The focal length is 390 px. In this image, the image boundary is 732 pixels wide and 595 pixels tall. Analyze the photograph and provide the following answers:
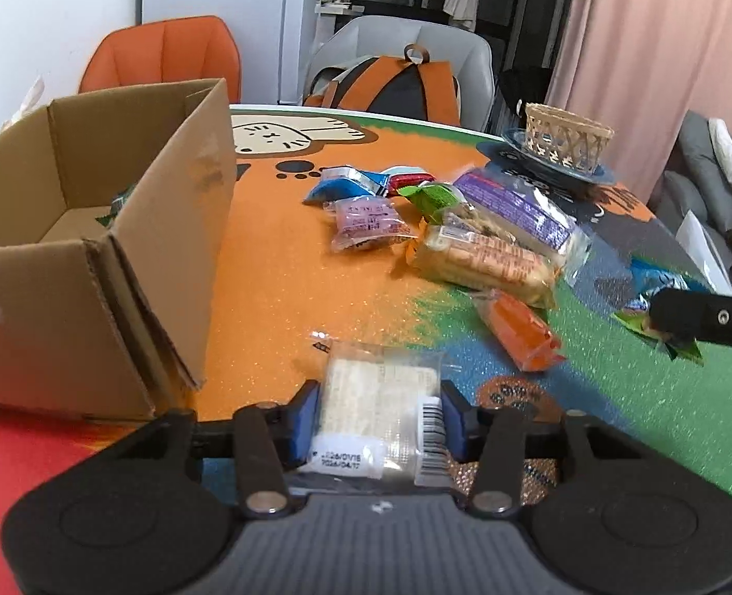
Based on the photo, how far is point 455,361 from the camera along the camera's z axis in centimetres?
19.6

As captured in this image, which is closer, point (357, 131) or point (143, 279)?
point (143, 279)

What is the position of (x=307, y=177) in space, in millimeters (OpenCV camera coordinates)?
(-54, -108, 336)

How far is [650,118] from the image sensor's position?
132.5 cm

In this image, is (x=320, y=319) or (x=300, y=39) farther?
(x=300, y=39)

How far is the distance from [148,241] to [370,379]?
0.295 feet

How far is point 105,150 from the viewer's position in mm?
232

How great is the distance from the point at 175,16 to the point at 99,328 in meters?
1.23

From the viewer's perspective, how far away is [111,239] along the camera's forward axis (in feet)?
0.28

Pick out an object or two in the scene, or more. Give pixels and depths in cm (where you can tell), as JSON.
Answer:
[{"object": "open cardboard box", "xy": [88, 242]}, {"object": "orange packet", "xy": [522, 333], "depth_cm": 19.2}]

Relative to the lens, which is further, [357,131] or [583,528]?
[357,131]

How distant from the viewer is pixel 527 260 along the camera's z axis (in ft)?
0.75

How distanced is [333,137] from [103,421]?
39.0cm

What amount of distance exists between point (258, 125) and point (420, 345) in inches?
14.99

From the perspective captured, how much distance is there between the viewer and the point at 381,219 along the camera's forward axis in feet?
0.80

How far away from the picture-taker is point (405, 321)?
0.21m

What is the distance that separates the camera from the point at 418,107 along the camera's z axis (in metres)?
0.74

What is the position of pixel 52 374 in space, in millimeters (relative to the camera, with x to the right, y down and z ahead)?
(-115, 28, 104)
